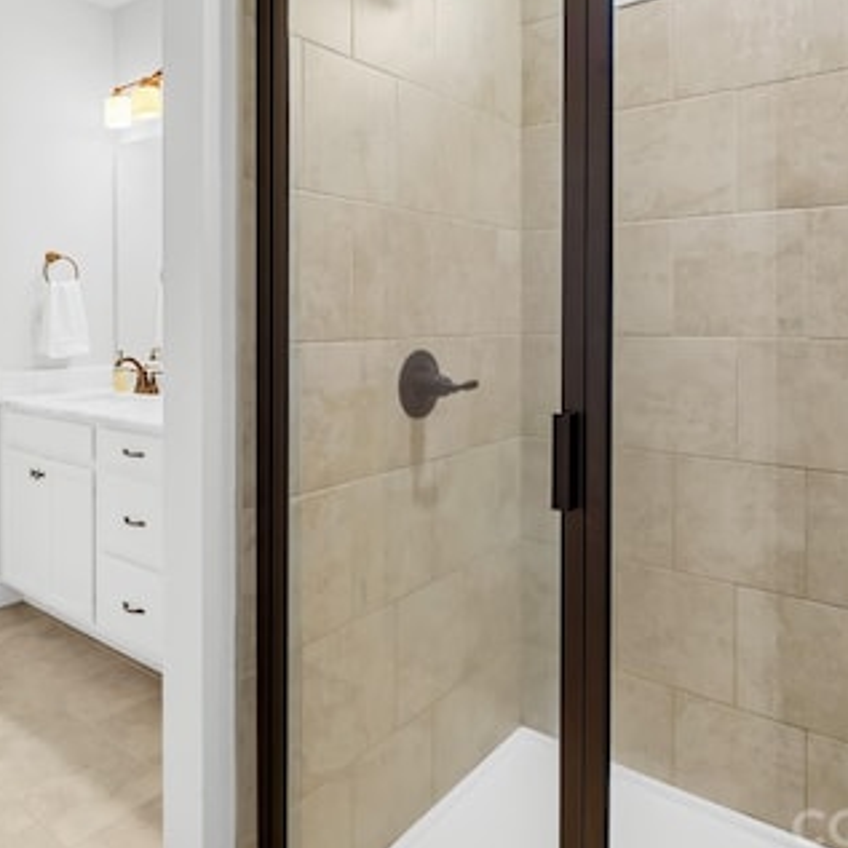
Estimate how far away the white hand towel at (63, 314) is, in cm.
334.4
